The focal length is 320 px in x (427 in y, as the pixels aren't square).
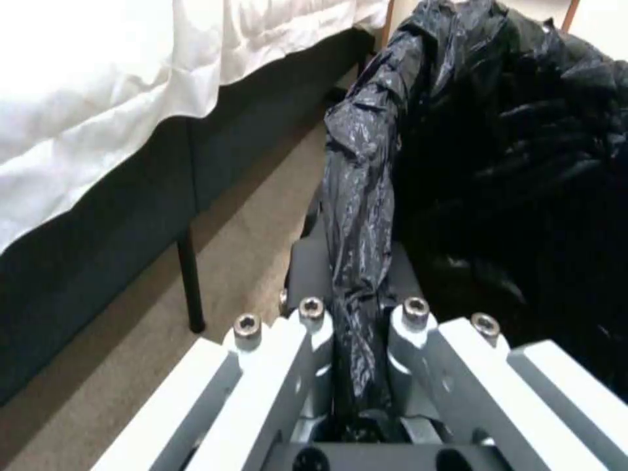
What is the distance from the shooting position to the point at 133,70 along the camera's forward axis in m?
0.234

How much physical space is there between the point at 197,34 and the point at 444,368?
0.957ft

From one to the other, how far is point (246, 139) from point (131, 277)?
24.1 centimetres

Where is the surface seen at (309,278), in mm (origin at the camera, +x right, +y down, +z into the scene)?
(-1, 11, 105)

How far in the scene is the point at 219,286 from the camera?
0.645 metres

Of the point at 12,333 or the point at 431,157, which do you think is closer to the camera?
the point at 431,157

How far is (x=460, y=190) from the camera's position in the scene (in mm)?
195

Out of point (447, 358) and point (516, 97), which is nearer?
point (447, 358)

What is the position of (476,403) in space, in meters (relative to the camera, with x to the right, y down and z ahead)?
(0.034, 0.027, 0.067)

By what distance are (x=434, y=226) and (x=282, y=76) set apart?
0.449 meters

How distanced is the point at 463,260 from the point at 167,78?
0.260 metres

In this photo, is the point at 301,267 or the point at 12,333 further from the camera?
the point at 12,333

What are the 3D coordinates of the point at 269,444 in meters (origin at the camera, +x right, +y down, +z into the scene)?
(-0.009, 0.032, 0.065)

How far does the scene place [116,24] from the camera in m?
0.213

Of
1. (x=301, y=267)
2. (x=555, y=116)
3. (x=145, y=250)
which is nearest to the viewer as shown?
(x=301, y=267)

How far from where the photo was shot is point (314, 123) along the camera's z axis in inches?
46.85

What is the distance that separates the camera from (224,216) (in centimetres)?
79.0

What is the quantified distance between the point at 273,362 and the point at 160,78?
25.1 cm

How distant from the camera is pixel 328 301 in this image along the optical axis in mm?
98

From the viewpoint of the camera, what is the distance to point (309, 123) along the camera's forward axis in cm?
117.7

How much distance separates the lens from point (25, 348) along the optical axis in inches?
10.87

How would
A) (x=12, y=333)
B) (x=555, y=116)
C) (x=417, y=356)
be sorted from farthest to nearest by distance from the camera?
(x=12, y=333) → (x=555, y=116) → (x=417, y=356)

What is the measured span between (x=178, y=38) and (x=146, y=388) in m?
0.413
